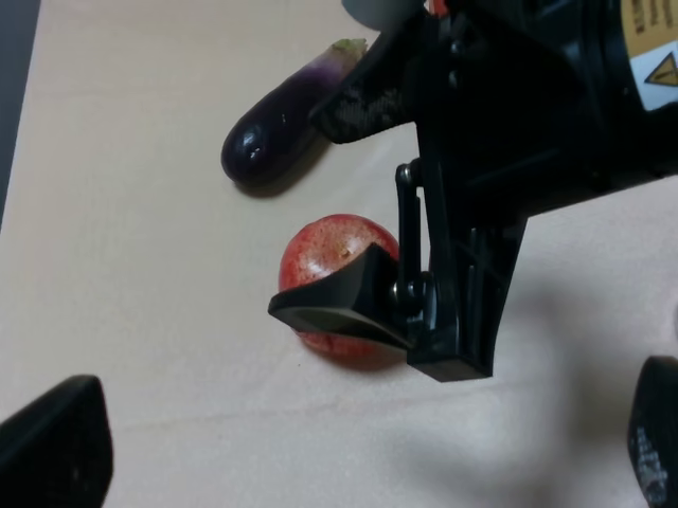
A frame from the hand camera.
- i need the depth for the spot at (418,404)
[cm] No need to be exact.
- roughly 36 cm
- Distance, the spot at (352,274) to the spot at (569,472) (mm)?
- roughly 174 mm
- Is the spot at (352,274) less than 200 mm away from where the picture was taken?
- nope
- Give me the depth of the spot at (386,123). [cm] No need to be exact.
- roughly 26 cm
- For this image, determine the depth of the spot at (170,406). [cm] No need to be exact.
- roughly 37 cm
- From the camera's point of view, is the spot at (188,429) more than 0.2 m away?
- yep
